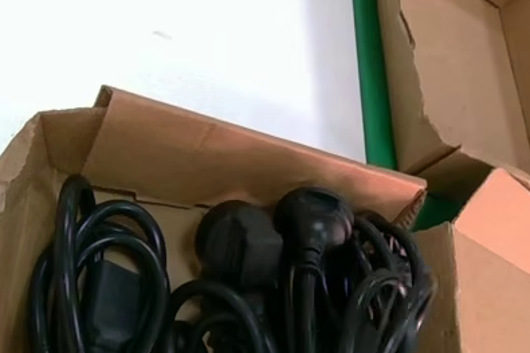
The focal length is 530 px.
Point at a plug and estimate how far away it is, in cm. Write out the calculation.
Pixel: (238, 242)
Edges: (231, 283), (246, 202)
Span in the image = √((246 - 231)² + (283 - 202)²) = 82 px
Actual span ≈ 3.6 cm
Distance = focal length × actual span / span in the image = 530 × 3.6 / 82 = 23.3 cm
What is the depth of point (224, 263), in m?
0.225
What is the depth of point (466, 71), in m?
0.451
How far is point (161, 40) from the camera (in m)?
0.286
